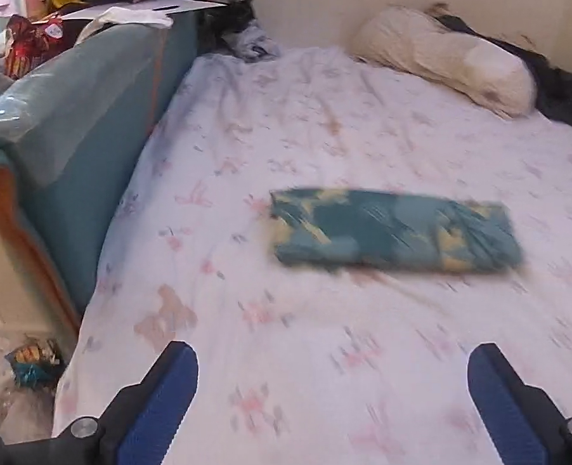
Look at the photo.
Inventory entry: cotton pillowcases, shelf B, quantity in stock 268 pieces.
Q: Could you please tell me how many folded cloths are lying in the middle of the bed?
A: Just one.
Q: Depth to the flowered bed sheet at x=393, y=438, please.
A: 28.5 cm
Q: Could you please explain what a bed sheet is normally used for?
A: It is normally used to cover a mattress so that someone can sleep on it comfortably.
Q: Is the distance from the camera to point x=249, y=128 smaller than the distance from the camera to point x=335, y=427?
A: no
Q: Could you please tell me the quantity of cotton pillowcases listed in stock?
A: The listed quantity in stock is 268 pieces.
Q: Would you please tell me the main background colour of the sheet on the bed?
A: The sheet is mainly white.
